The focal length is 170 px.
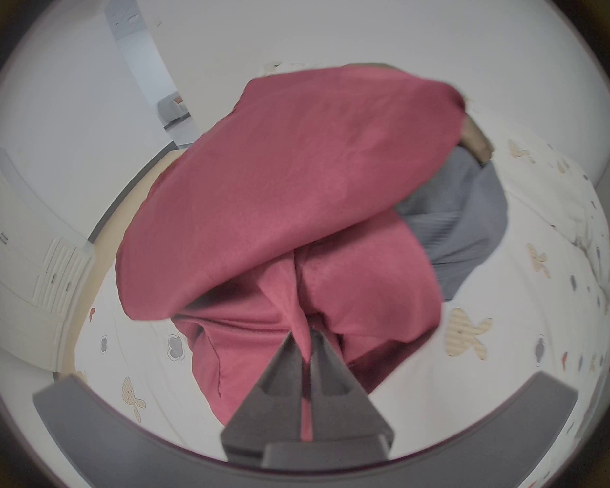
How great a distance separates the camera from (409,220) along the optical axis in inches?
3.89

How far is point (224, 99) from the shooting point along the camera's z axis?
0.918 meters

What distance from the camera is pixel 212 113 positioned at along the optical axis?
1.071 metres

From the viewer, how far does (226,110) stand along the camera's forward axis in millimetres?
998

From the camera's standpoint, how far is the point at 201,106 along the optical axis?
1.034 m

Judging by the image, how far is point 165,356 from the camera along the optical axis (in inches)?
7.12

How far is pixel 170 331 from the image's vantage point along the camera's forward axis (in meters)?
0.200

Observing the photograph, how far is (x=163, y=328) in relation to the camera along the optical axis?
20.4 cm
